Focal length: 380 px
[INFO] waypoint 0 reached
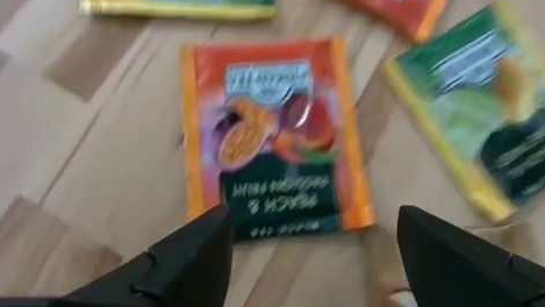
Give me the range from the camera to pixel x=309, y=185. I'd say 0.139 m.
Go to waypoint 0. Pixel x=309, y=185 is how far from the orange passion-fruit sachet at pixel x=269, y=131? 0.025 m
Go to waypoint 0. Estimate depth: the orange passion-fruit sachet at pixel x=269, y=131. It's 0.142 m away.
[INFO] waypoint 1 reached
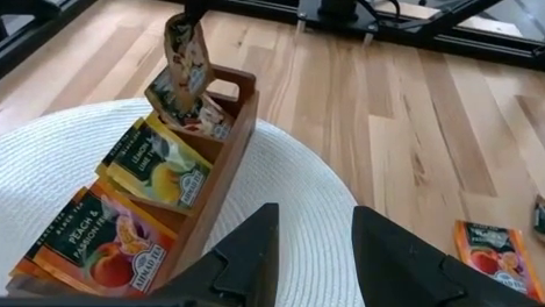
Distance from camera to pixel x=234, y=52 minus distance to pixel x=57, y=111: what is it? Estimated 0.125 m.
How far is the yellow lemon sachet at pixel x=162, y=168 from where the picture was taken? Maybe 0.287 m.
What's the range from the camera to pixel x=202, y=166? About 0.314 m.
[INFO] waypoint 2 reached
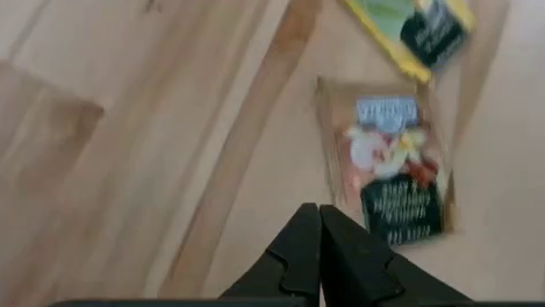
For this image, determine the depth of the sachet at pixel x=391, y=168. I'd say 0.168 m.
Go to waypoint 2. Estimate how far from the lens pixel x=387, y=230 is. Roughly 0.160 m.
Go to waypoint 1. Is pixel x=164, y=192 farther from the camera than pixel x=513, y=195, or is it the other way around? I'd go with pixel x=513, y=195.
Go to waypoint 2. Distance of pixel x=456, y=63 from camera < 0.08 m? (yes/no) No
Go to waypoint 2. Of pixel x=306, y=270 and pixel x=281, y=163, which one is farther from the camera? That's pixel x=281, y=163.
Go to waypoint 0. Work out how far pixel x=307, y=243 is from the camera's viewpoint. It's 0.137 m away.
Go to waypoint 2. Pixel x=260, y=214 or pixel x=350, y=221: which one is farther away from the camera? Pixel x=260, y=214, I'd say.
